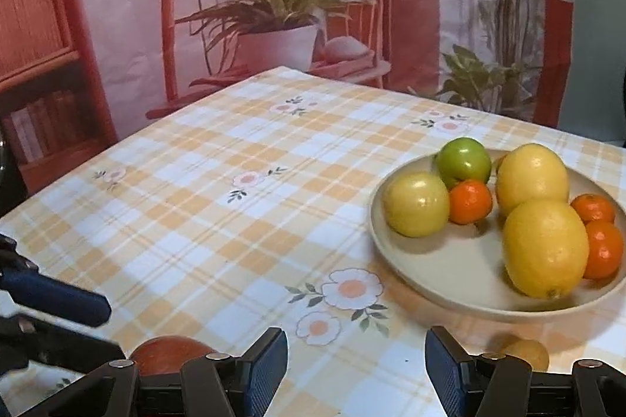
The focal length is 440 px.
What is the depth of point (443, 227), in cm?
31.9
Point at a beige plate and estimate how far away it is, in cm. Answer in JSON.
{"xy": [436, 260], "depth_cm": 29.4}
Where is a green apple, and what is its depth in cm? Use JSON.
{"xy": [463, 161], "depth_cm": 32.9}
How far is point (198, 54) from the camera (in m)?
0.666
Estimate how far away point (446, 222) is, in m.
0.324
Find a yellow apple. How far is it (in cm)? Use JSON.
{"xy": [415, 204], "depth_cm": 29.2}
